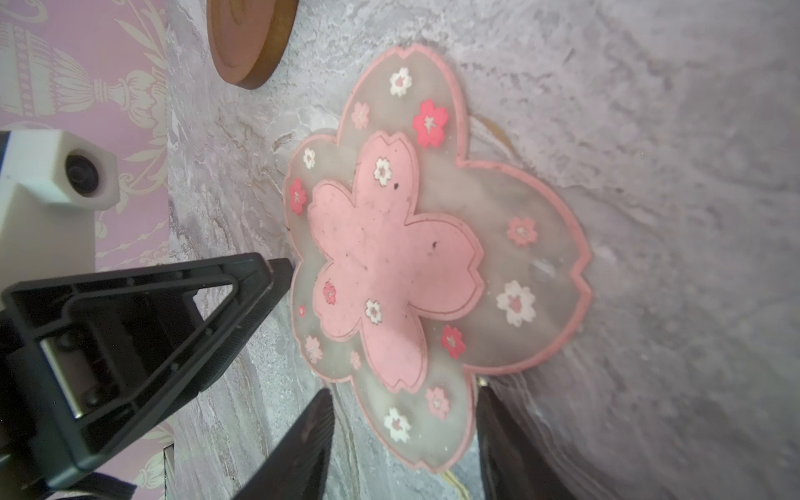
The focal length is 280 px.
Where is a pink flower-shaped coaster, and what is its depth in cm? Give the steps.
Position in the image: (390, 259)
Endpoints: (305, 140), (525, 368)
Size in pixels = √((525 - 305)² + (368 - 140)²) = 317 px
Physical size ≈ 14.2 cm
Distance = focal length · physical size / size in pixels = 280 · 14.2 / 317 = 12.5 cm
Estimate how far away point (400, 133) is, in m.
0.112
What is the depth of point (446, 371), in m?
0.105
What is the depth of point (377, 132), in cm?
12.0
